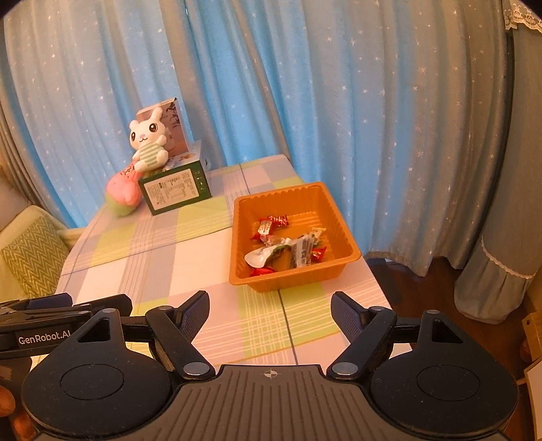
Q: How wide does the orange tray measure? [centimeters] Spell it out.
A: twenty-two centimetres
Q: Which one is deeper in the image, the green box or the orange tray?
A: the green box
